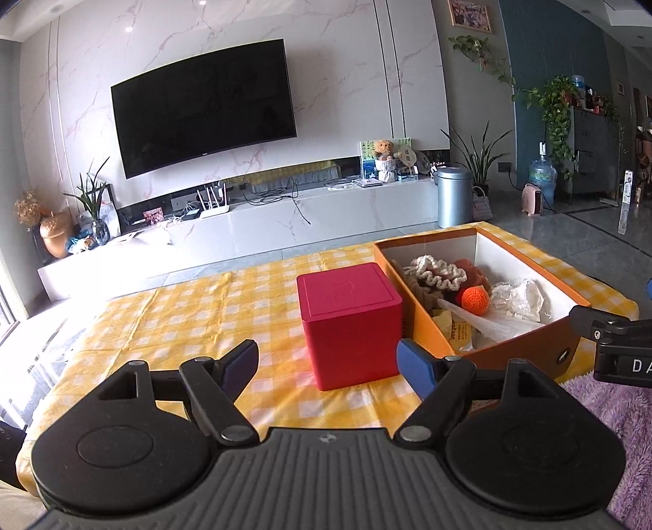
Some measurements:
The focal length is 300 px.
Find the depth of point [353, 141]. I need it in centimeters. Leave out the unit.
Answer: 194.6
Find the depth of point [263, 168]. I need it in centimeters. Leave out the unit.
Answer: 191.4
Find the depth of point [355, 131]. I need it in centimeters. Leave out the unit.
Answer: 191.5
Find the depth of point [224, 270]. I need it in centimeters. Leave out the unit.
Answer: 173.9
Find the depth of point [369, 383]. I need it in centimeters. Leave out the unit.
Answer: 37.5
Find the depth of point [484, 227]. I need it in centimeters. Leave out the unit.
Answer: 80.1
